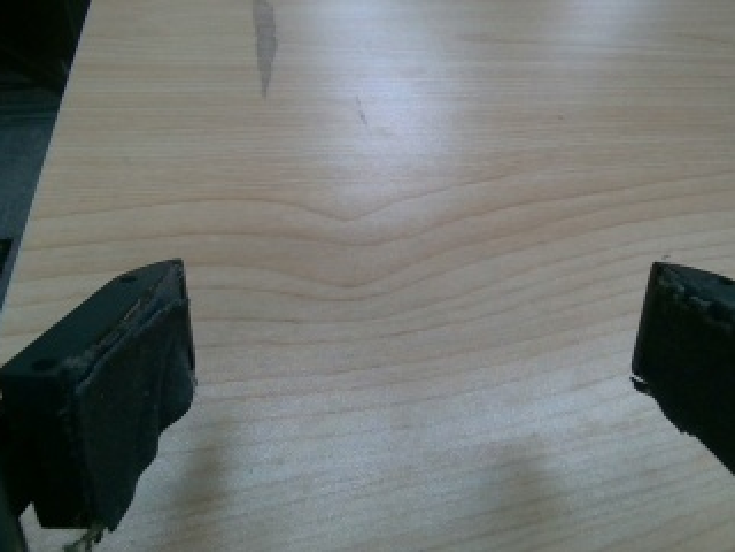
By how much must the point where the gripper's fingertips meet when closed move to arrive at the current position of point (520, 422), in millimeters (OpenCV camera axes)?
(28, 27, 4)

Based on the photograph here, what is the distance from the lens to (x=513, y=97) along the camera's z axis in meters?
0.201

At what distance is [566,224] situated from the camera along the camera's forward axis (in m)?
0.160

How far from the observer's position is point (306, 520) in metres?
0.101

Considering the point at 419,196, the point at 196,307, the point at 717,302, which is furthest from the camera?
the point at 419,196

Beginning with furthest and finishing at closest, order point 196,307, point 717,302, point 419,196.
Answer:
1. point 419,196
2. point 196,307
3. point 717,302

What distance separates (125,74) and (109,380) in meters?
0.161

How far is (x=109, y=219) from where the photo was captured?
14.3 cm

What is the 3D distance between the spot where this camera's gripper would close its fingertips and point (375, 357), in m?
0.018

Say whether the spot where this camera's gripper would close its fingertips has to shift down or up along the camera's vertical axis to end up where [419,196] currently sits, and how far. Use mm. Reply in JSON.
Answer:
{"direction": "up", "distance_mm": 33}

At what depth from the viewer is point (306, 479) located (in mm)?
106

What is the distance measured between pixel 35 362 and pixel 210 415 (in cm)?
5.6

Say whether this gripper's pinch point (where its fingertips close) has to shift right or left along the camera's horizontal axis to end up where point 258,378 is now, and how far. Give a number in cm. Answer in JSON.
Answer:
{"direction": "left", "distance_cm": 3.5}

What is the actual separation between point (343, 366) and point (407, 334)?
19mm

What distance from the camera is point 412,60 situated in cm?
21.0

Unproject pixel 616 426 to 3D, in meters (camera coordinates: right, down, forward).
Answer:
(0.060, 0.036, 0.119)

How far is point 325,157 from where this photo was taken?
16.8 cm

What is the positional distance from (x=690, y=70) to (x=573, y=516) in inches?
8.59

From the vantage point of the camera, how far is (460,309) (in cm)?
13.6

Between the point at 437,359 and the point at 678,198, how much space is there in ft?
0.369

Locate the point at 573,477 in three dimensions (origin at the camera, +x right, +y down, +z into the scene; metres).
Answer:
(0.046, 0.045, 0.111)

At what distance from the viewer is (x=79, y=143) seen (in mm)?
161

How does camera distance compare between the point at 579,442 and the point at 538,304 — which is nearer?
the point at 579,442

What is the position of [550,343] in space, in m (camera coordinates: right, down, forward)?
(0.048, 0.018, 0.132)

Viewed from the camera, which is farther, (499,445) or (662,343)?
(499,445)

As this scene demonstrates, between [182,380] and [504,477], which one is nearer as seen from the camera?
[182,380]

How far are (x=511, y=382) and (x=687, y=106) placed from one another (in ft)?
0.536
